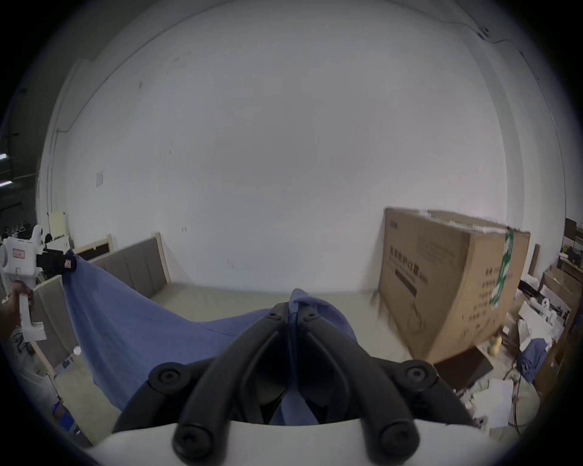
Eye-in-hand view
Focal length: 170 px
Tell me how far into the scene pixel (x=280, y=241) sits, measured from the camera. Roughly is fine. -> approx. 96 centimetres
Judge whether pixel (x=383, y=328) lies more than 39 centimetres away from the camera. -> yes
Checking: how far is pixel (x=327, y=152) from my camera right now? Roughly is fine. -> approx. 83 centimetres
Tell me the distance from the viewpoint to pixel (x=378, y=299). Roughly is fine. -> approx. 85 centimetres
is pixel (x=393, y=251) behind pixel (x=142, y=237) depth-wise -> no
